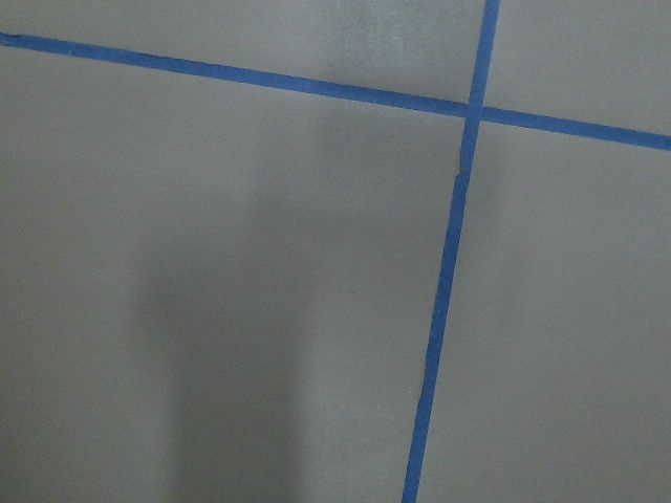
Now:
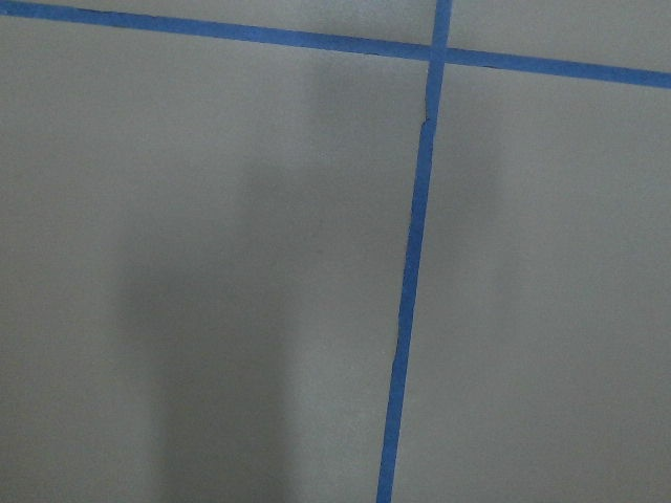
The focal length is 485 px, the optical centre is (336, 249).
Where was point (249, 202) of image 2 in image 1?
[288, 242]
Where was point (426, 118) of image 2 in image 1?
[460, 171]
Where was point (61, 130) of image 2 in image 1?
[113, 165]
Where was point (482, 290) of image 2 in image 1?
[507, 337]
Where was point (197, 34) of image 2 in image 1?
[248, 82]
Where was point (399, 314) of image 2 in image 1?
[427, 357]
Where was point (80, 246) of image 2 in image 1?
[124, 276]
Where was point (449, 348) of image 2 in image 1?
[473, 392]
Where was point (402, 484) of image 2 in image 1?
out of view
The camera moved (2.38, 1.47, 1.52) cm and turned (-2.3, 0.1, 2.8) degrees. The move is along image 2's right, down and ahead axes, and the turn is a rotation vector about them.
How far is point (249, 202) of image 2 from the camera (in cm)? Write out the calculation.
Same point in image 1: (288, 242)
Lens distortion: small
With the camera's turn undone = (288, 242) rotated by (2.3, -0.1, -2.8) degrees = (286, 225)
Disparity in x = 286 - 249 = 37 px
Pixels from centre = 286 - 336 = -50 px
Depth = (focal length · move right - pixels from centre · move ahead) / disparity = (485 · 2.38 - (-50) · 1.52) / 37 = (1154.3 - (-76)) / 37 = 1230.3 / 37 = 33.3 cm
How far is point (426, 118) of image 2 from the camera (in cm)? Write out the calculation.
Same point in image 1: (460, 171)
Lens distortion: small
With the camera's turn undone = (460, 171) rotated by (2.3, -0.1, -2.8) degrees = (456, 145)
Disparity in x = 456 - 426 = 30 px
Pixels from centre = 456 - 336 = 120 px
Depth = (focal length · move right - pixels from centre · move ahead) / disparity = (485 · 2.38 - 120 · 1.52) / 30 = (1154.3 - 182.4) / 30 = 971.9 / 30 = 32.4 cm
